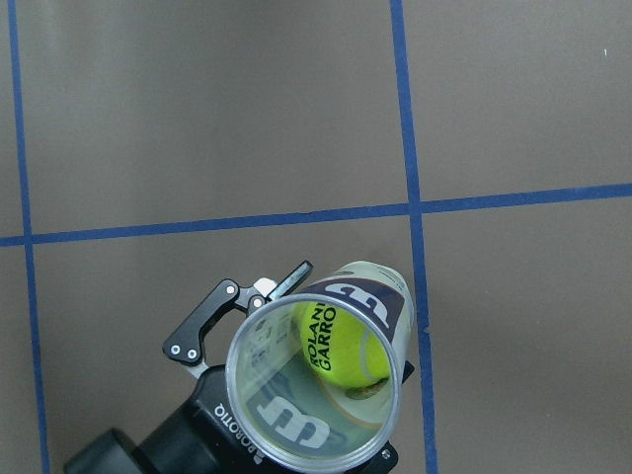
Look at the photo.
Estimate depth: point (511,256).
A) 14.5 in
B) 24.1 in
A)
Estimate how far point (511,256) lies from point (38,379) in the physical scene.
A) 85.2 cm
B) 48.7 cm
B)
